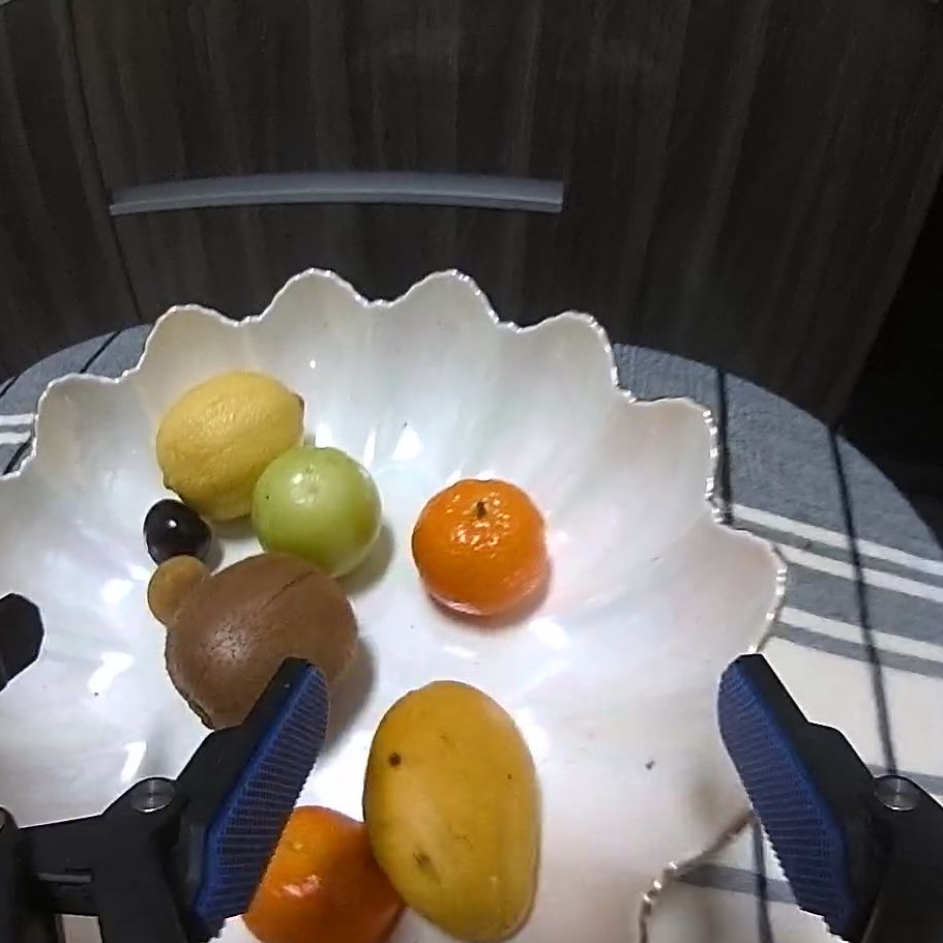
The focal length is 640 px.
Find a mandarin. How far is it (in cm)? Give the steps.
Position in the image: (479, 544)
Endpoints: (480, 479), (480, 623)
Apparent span = 623 - 479 = 144 px
Real span: about 4.9 cm
Depth = focal length * real span / apparent span = 640 * 4.9 / 144 = 21.8 cm
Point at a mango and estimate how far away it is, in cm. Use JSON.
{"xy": [453, 822], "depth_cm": 13.8}
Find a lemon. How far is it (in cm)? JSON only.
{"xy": [229, 441], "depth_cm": 21.5}
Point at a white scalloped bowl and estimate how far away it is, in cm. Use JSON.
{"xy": [617, 444], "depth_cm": 23.2}
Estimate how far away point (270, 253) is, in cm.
70.5
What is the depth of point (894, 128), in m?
0.515
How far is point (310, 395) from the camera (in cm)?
26.5
